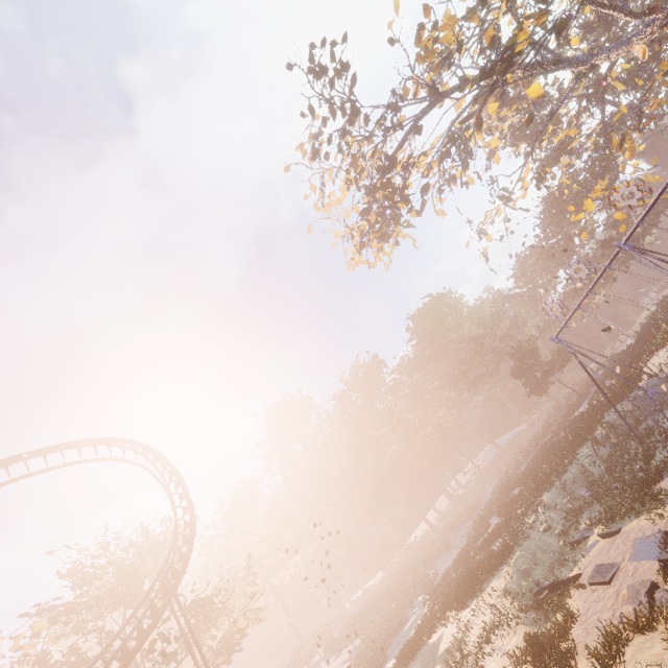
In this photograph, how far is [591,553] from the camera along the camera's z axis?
532 inches

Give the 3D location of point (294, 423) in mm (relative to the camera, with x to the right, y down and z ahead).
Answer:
(-8188, 18670, 69875)

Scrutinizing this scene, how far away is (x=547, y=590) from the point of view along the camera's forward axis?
520 inches

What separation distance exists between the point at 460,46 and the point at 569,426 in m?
31.6

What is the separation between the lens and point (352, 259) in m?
26.6

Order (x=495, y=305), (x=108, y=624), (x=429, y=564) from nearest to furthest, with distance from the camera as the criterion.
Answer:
(x=429, y=564) < (x=495, y=305) < (x=108, y=624)

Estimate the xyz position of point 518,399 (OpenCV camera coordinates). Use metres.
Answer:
(33.01, 11.69, 59.84)

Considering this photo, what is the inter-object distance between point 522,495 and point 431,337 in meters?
34.4

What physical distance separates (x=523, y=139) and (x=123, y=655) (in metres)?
58.1

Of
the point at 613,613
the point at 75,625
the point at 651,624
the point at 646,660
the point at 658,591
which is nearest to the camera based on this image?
the point at 646,660

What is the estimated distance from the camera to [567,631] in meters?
10.9

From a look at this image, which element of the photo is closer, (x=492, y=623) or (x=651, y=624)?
(x=651, y=624)

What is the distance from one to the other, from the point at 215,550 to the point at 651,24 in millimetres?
75229

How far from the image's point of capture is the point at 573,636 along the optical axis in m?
10.6

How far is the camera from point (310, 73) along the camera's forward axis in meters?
16.5

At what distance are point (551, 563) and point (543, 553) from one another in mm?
1054

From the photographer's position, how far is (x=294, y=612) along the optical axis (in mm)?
72688

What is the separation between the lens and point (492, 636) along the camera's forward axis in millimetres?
13891

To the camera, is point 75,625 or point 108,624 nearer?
point 75,625

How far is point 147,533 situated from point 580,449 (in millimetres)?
31864

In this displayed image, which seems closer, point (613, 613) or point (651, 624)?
point (651, 624)

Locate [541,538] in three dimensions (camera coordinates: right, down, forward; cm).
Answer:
(1055, 1039, 1700)

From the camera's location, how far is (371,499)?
55719 mm
